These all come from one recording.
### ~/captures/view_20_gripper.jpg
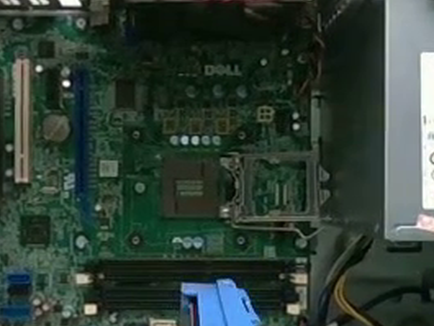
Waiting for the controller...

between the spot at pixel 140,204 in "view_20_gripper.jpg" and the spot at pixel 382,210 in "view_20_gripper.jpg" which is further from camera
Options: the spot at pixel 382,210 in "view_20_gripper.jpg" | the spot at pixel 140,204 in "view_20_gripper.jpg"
the spot at pixel 140,204 in "view_20_gripper.jpg"
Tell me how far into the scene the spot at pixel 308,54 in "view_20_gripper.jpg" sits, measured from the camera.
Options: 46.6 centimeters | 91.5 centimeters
46.6 centimeters
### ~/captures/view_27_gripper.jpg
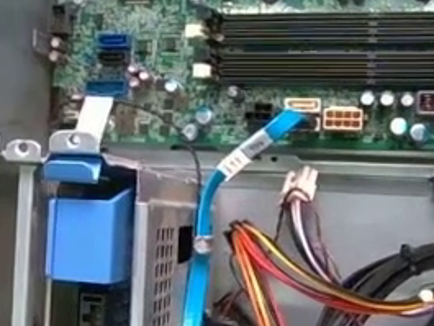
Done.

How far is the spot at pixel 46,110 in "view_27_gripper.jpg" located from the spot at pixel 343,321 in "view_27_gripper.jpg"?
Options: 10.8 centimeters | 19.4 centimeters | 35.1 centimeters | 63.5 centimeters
19.4 centimeters
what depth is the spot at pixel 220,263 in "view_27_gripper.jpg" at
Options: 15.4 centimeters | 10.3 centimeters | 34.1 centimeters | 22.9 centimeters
34.1 centimeters
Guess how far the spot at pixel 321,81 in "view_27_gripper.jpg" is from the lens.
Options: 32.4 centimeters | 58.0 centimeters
32.4 centimeters
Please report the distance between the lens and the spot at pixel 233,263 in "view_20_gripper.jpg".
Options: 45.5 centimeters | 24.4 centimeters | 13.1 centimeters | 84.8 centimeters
45.5 centimeters
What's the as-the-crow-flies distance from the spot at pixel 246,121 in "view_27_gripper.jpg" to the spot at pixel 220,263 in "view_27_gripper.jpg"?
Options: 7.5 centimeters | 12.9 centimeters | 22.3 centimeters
7.5 centimeters
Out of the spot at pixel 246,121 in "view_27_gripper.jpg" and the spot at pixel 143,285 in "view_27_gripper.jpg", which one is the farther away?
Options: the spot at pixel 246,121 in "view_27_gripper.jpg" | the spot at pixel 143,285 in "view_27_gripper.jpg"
the spot at pixel 246,121 in "view_27_gripper.jpg"
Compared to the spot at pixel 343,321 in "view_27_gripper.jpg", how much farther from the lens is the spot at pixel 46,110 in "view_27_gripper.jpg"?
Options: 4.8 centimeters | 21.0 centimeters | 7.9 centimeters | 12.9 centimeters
7.9 centimeters
